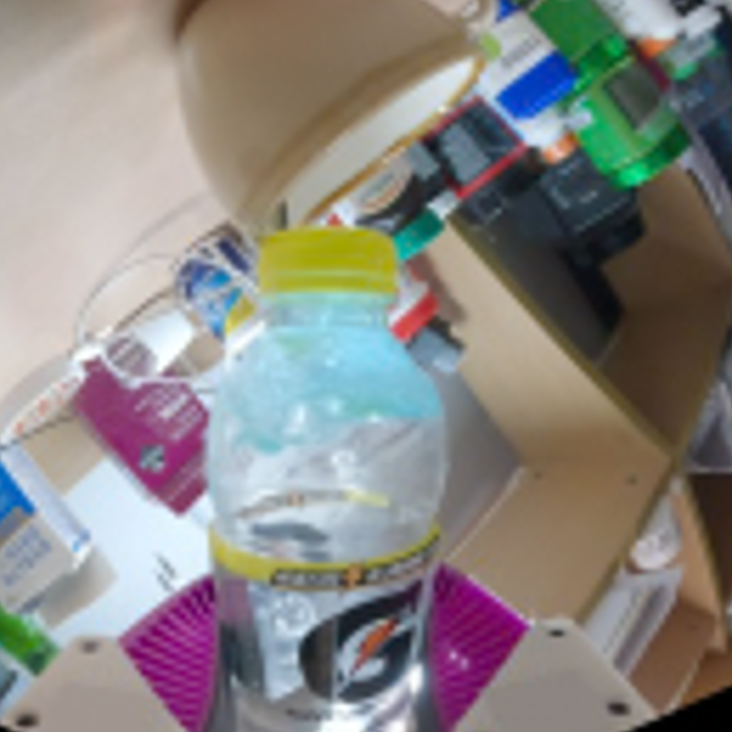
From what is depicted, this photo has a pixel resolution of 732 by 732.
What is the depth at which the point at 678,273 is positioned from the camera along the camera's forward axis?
2.268ft

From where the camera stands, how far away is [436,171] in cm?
43.3

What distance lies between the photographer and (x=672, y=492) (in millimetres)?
445

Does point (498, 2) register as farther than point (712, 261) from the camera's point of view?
No

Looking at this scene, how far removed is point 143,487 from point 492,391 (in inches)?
17.55

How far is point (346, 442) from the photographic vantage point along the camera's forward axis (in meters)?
0.091

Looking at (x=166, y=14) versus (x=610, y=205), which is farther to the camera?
(x=610, y=205)

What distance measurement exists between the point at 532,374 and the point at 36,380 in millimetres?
504

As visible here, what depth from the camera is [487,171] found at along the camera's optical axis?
0.425 metres

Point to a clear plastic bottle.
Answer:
(323, 503)

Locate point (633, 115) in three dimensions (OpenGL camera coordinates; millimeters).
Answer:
(210, 190, -298)

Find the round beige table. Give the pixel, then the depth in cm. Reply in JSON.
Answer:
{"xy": [30, 137], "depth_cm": 11.5}

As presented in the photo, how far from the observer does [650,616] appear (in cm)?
31.5

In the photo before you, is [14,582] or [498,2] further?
[14,582]

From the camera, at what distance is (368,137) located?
17.2cm

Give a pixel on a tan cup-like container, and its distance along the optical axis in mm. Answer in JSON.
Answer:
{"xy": [295, 64], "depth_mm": 93}

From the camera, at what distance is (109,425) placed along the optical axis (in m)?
0.414

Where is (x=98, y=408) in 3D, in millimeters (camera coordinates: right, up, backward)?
(-250, -40, -412)

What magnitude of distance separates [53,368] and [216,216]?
17.4cm

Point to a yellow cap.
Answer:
[329, 267]

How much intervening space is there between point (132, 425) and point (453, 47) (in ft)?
1.403
